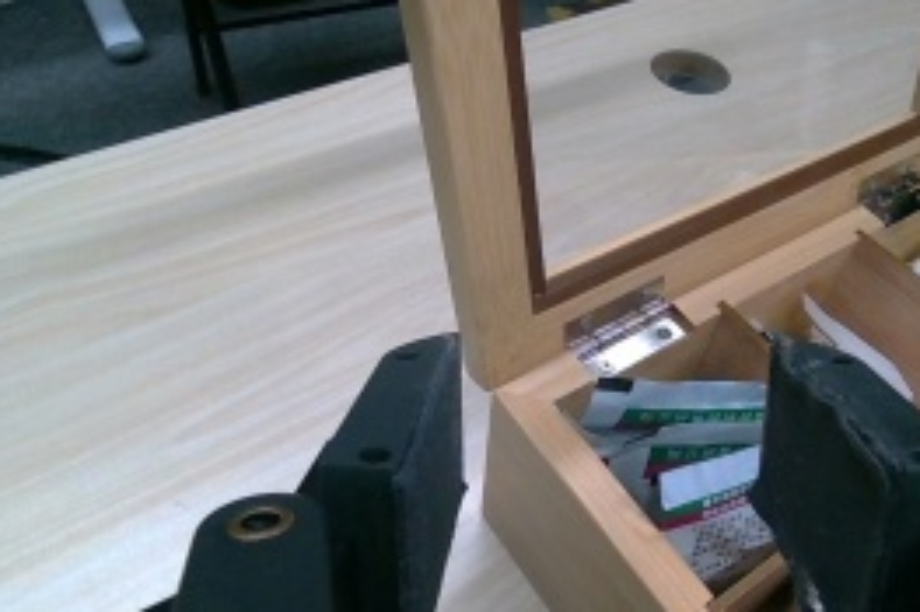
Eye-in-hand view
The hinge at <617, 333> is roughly 20 millimeters across.
